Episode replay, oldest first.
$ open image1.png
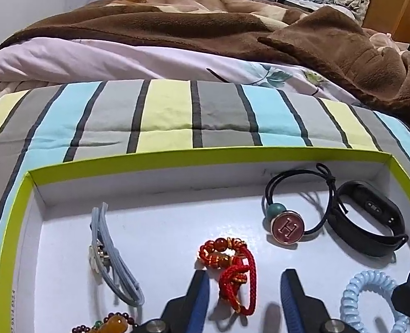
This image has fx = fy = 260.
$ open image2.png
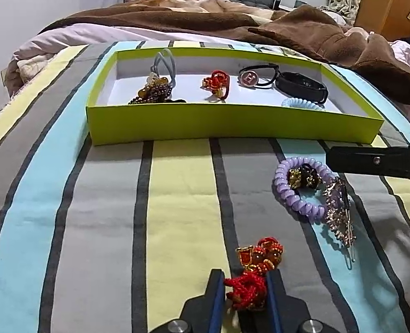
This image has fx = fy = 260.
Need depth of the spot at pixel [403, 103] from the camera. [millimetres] about 544 mm
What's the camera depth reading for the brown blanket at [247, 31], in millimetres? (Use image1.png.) about 588 mm
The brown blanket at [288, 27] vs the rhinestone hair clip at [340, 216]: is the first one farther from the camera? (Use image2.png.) yes
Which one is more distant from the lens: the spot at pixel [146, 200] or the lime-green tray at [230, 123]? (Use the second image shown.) the lime-green tray at [230, 123]
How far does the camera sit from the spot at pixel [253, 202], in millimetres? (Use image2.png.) about 160 mm
